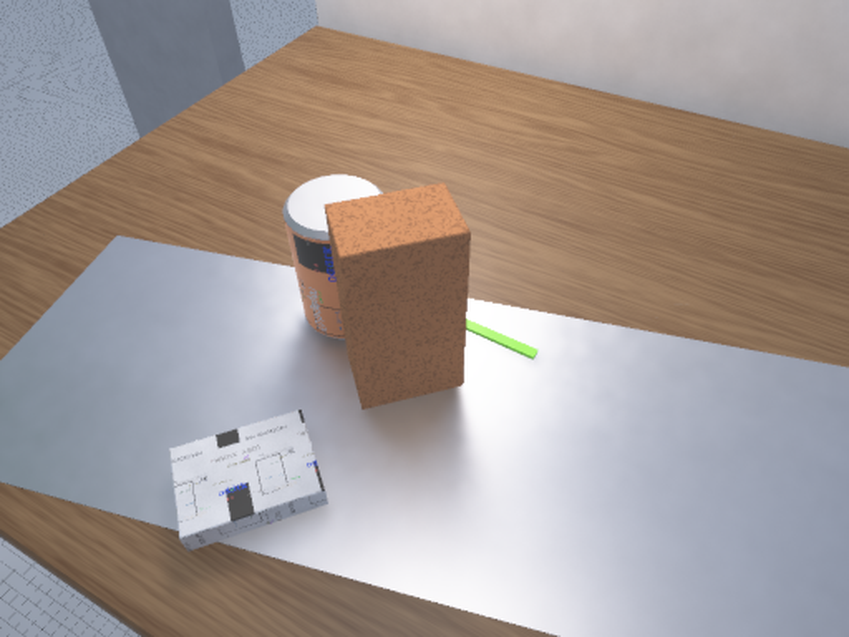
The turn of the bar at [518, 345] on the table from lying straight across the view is 32 degrees.
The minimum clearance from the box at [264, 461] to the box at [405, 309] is 0.042m.
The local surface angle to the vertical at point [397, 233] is 90 degrees.
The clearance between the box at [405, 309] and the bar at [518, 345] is 0.015m.
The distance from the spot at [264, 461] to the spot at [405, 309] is 0.136m.
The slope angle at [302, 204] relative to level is 0 degrees.
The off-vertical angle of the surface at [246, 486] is 90 degrees.
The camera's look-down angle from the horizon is 47 degrees.
